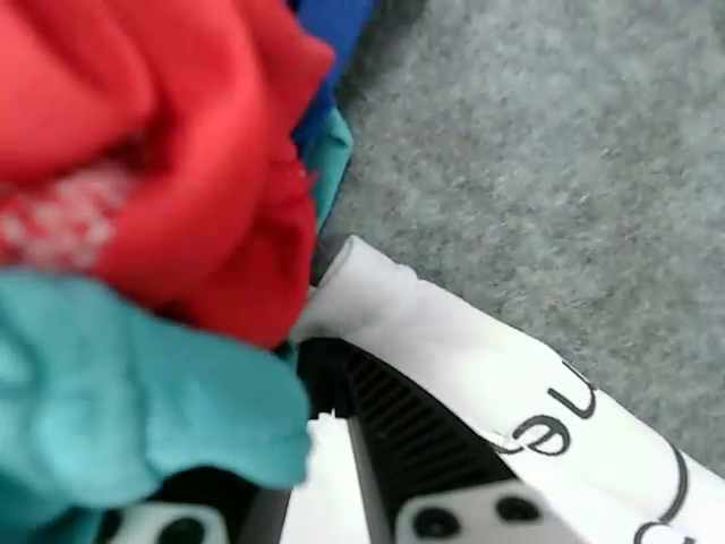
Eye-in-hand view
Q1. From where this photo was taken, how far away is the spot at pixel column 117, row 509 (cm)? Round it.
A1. 8 centimetres

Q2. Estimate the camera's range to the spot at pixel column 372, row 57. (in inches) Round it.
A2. 5 inches

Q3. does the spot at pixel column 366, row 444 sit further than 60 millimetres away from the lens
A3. yes

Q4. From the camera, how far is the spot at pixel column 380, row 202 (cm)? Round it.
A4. 14 centimetres

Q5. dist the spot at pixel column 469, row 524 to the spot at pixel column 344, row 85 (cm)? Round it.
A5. 10 centimetres

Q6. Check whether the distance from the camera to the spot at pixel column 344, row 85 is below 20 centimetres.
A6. yes

